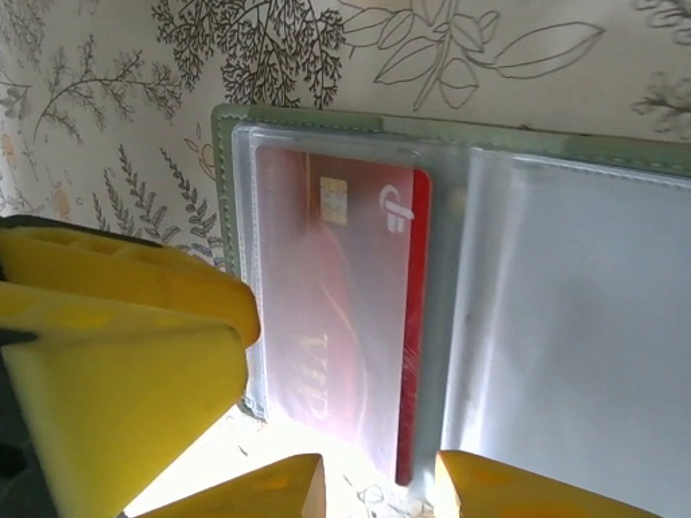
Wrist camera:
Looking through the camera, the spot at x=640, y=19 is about 86 millimeters away.
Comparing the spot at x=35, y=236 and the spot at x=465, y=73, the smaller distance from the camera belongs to the spot at x=465, y=73.
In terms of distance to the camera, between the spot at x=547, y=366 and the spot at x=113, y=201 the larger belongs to the spot at x=113, y=201.
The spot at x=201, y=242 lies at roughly 190 millimeters from the camera.
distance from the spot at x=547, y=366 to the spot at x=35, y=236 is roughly 124 millimeters
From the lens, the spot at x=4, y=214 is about 318 millimeters away.
